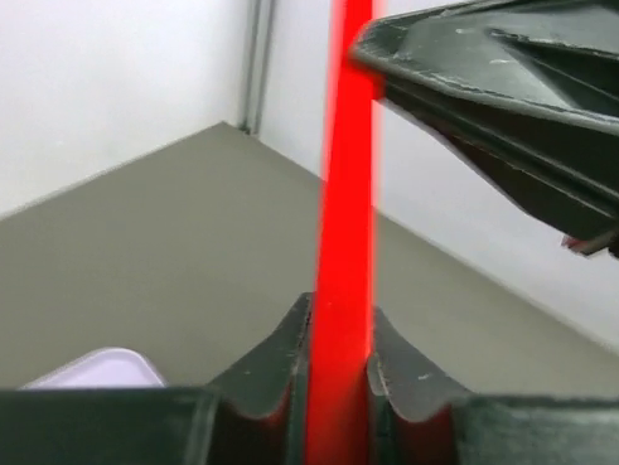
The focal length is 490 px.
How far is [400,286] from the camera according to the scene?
0.600 m

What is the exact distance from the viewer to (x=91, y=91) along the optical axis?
1.920ft

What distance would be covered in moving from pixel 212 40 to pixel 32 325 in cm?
44.1

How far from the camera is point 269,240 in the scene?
62.0 cm

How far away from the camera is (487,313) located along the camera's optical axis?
23.38 inches

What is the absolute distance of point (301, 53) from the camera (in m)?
0.719

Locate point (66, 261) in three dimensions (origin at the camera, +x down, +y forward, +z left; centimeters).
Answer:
(3.1, 53.5, 25.9)

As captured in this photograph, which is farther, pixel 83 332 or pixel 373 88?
pixel 83 332

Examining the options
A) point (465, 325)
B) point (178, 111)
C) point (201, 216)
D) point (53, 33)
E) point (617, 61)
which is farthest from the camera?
point (178, 111)

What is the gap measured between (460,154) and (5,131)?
0.537m

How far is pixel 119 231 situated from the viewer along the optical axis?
0.582 m

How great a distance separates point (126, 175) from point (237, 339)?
0.294 metres

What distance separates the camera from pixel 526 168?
0.423ft

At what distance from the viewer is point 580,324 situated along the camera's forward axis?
2.113ft

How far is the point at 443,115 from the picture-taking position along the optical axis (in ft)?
0.420

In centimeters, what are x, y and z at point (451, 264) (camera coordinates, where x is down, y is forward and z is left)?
(4.2, 65.0, -19.1)

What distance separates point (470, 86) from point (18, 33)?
1.670 feet

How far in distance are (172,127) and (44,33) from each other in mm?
236

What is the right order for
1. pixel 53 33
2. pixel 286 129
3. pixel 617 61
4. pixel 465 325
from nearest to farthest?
pixel 617 61, pixel 53 33, pixel 465 325, pixel 286 129

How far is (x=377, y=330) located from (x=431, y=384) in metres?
0.030

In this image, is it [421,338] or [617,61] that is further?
[421,338]

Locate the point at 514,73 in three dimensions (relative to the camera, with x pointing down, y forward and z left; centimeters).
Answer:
(-4.0, 12.2, -5.2)

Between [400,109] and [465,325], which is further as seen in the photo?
[465,325]
